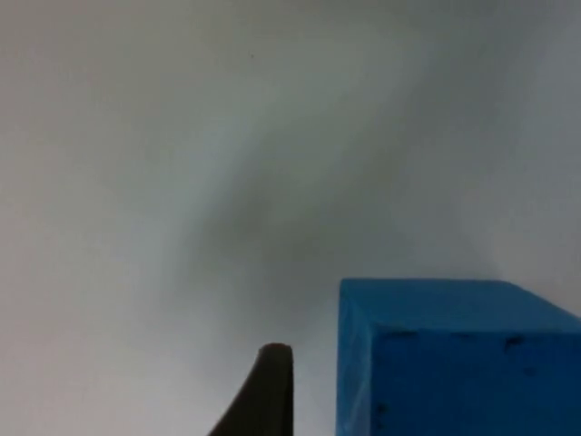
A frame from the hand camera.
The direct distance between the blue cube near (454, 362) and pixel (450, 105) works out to 7.8 cm.
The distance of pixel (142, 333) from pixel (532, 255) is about 11.6 cm.
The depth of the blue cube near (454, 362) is 11.6 cm.
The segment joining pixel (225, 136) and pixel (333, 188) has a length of 3.4 cm.
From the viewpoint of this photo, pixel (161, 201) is 15.8 cm away.
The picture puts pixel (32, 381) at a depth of 16.0 cm.
